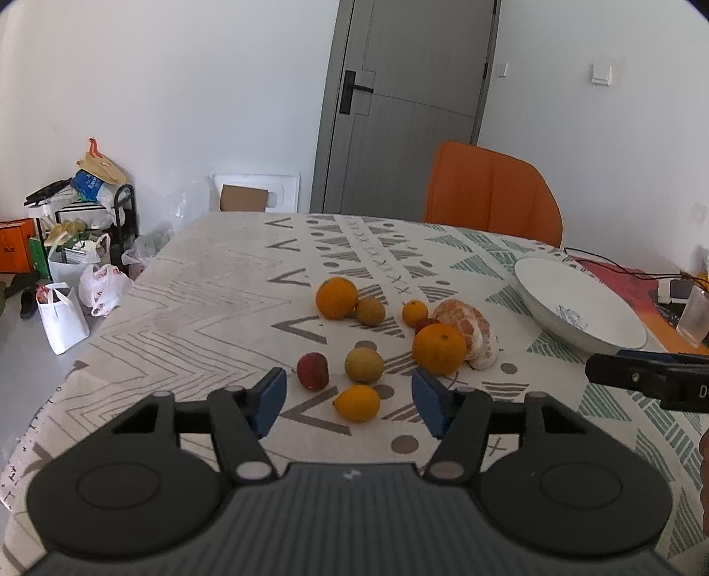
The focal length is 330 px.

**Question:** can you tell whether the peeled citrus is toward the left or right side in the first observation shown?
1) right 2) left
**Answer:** 1)

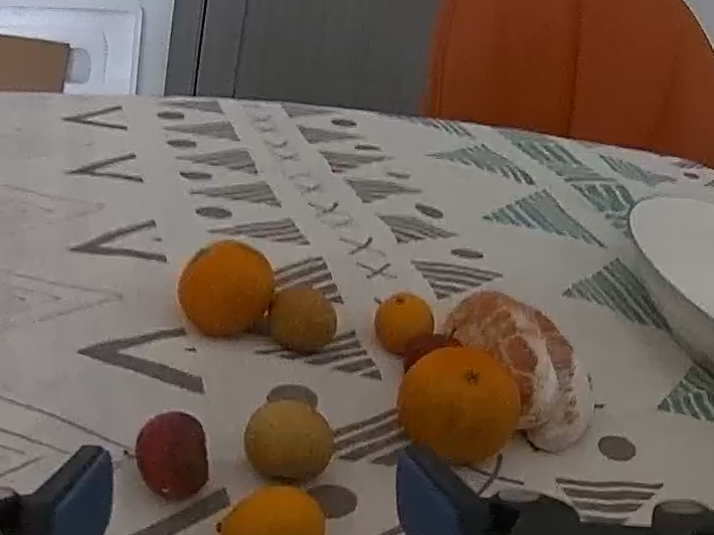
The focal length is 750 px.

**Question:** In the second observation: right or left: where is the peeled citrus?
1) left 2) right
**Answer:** 2)

